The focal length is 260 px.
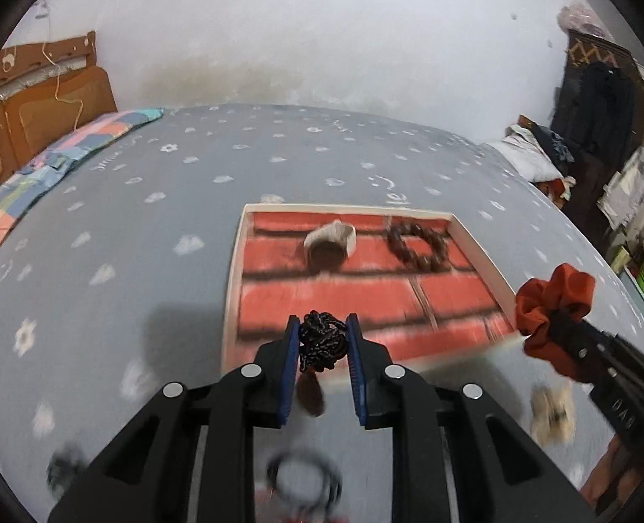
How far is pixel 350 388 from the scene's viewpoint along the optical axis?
197mm

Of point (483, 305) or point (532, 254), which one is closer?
point (483, 305)

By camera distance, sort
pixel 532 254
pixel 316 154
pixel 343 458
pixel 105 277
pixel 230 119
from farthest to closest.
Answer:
pixel 230 119 → pixel 316 154 → pixel 532 254 → pixel 105 277 → pixel 343 458

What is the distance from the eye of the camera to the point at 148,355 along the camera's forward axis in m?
0.187

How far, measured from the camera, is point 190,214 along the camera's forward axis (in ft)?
1.161

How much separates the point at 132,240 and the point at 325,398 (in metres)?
0.323

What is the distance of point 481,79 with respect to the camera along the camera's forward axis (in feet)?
3.384

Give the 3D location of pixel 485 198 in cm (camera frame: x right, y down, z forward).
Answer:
(43.4, -16.7, 57.1)

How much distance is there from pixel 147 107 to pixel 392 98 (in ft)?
4.401

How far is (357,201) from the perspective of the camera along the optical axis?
1.451 ft

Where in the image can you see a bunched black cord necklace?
[322,340]

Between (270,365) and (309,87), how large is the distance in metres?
1.351

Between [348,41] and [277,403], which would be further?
[348,41]

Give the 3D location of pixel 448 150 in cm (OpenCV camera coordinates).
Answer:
(50.9, -44.8, 88.4)

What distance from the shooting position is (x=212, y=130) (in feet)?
2.319

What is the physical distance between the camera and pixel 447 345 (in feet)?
0.777

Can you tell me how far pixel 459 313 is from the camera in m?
0.272

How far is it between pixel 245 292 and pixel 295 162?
38.7 centimetres
